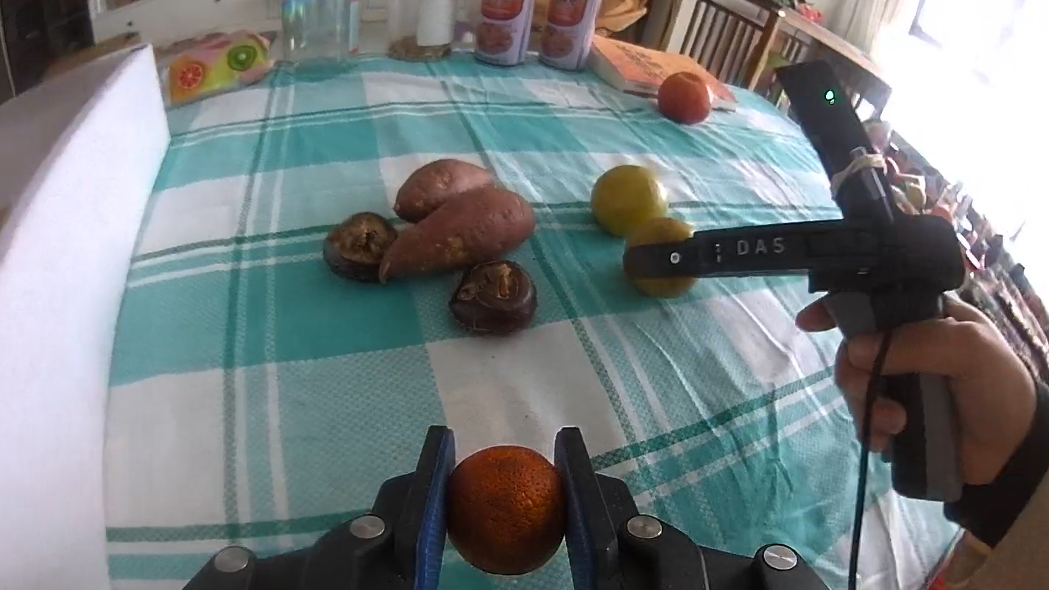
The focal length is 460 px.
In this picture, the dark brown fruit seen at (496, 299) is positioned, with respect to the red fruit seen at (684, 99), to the left.
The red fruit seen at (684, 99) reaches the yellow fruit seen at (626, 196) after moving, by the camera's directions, 12.9 cm left, 17.5 cm down and 17.2 cm back.
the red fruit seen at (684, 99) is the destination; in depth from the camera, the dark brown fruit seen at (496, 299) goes farther
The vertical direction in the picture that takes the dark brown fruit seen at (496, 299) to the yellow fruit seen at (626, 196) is up.
